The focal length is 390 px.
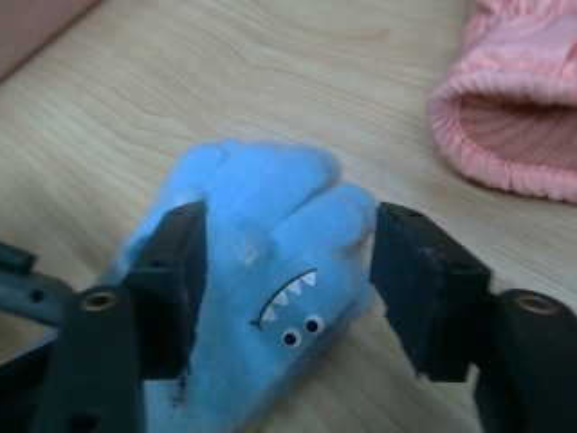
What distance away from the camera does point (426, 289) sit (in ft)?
0.25

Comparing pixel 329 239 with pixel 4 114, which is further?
pixel 4 114

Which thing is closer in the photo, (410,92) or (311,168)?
(311,168)

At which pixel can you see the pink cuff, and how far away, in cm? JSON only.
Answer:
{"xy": [547, 127], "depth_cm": 12.3}

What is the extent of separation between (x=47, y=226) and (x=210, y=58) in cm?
11.8

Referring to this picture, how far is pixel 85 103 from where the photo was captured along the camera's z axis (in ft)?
0.68

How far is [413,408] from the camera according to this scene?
115 millimetres

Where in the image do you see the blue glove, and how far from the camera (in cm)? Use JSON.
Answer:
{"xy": [276, 237], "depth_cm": 12.9}

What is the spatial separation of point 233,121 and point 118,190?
6.2 cm

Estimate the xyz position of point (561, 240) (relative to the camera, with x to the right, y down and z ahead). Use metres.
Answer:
(0.086, 0.008, 0.132)

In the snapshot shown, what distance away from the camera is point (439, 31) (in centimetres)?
18.5

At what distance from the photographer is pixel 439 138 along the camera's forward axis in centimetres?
13.3

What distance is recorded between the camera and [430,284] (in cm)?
7.4

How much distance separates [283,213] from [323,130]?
2.06 inches

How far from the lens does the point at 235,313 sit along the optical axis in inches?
4.13

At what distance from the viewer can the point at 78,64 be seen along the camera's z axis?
0.23 m

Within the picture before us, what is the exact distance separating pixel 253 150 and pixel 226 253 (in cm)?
4.9

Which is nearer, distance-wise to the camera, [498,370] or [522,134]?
[498,370]

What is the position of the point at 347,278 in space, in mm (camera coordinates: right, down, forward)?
(17, 19, 120)
